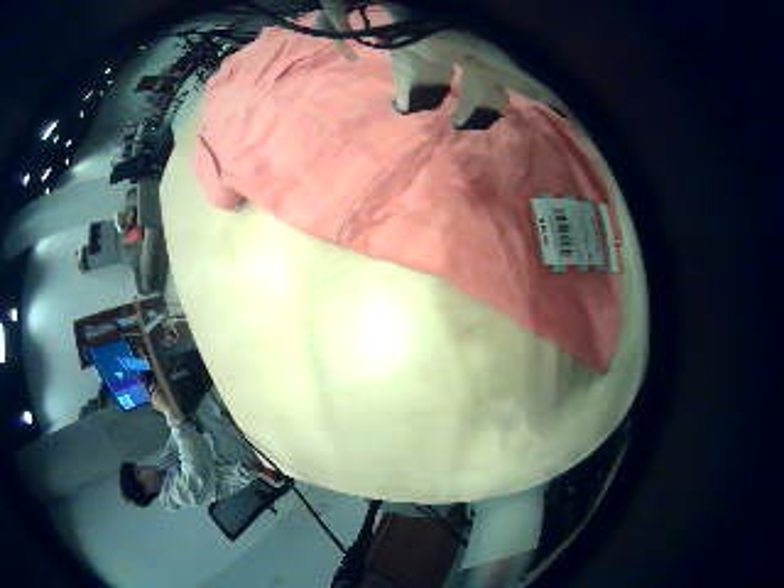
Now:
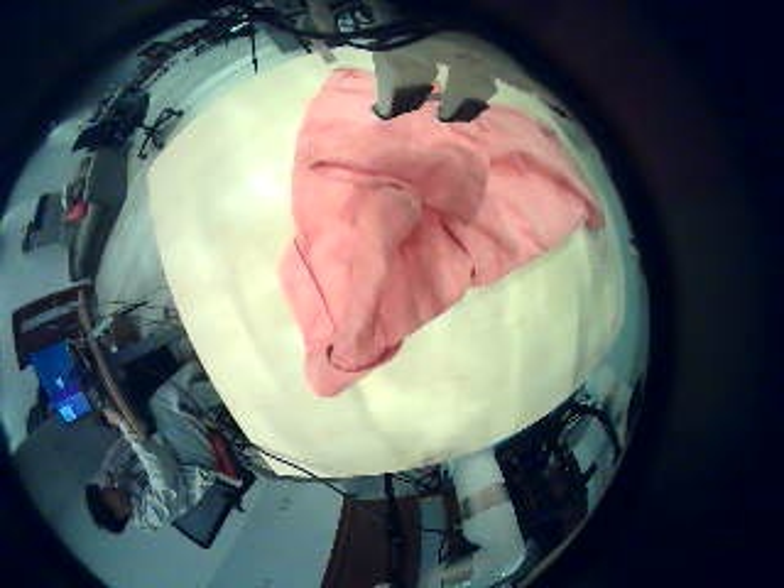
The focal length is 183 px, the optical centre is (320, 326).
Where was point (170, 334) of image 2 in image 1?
hidden
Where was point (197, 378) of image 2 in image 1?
hidden
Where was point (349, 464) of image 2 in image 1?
[321, 473]
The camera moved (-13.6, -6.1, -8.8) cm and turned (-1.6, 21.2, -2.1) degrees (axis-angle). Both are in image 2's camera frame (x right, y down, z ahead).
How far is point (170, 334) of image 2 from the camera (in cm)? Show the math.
Match in image 1: hidden, so can't triangulate
Estimated depth: about 85.3 cm
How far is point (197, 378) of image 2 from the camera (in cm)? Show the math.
Match in image 1: hidden, so can't triangulate
Estimated depth: about 89.9 cm
